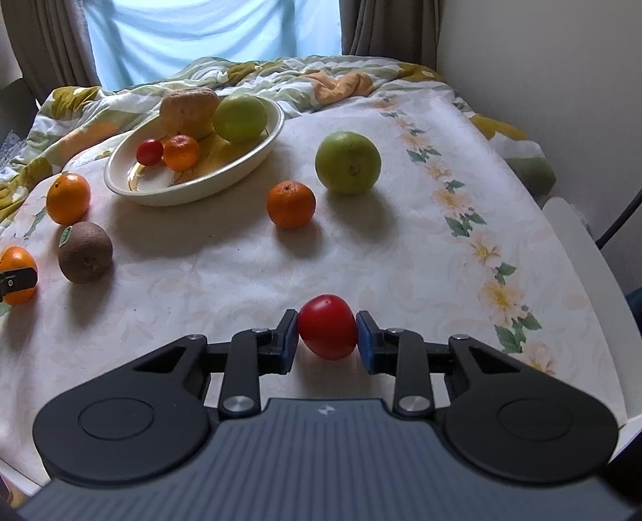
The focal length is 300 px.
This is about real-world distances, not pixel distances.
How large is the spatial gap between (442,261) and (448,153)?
0.146m

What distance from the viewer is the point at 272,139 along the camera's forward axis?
24.7 cm

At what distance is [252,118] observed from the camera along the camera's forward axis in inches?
10.67

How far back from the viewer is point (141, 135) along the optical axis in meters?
0.298

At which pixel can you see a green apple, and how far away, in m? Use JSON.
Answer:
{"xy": [347, 162], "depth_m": 0.218}

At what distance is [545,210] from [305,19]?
4.839 ft

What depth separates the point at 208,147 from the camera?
0.296 meters

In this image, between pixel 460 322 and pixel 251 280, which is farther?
pixel 251 280

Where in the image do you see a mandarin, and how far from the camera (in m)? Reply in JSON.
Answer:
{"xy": [291, 203], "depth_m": 0.207}

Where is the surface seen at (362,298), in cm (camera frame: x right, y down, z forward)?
(2.4, 3.2, 18.4)

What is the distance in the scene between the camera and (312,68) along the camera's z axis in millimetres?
901

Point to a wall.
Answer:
(562,80)

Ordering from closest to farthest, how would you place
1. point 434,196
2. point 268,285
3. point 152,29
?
1. point 268,285
2. point 434,196
3. point 152,29

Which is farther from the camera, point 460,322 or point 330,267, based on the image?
point 330,267

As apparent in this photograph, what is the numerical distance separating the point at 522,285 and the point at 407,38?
55.12 inches

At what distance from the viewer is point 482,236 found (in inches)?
8.36

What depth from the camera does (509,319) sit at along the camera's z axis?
0.166 m

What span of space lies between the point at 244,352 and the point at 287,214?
0.138 m

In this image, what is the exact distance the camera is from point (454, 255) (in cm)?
20.3

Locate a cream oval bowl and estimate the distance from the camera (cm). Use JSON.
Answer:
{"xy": [249, 168], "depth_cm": 24.7}

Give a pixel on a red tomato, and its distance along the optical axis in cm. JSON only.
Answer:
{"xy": [328, 332], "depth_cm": 12.7}

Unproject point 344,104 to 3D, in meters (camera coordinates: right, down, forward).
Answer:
(0.055, -0.405, 0.778)
